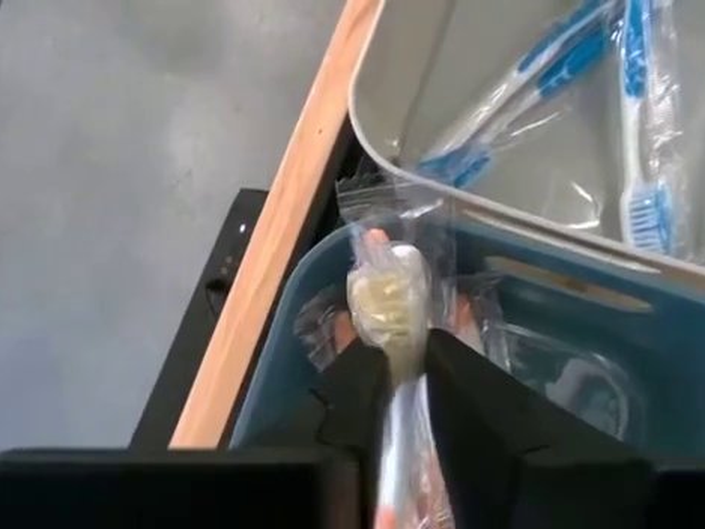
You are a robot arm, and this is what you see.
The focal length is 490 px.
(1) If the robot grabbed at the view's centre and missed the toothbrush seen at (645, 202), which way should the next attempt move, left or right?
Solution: Right
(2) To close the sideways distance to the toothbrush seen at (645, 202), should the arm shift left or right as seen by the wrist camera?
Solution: Right
